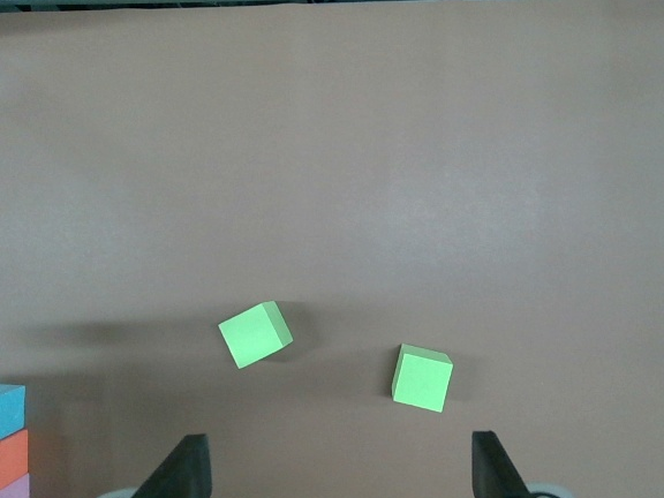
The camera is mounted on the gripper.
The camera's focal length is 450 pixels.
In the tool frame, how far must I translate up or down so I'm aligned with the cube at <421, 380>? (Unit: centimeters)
10.8 centimeters down
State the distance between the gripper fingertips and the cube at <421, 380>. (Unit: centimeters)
About 38.2 centimeters
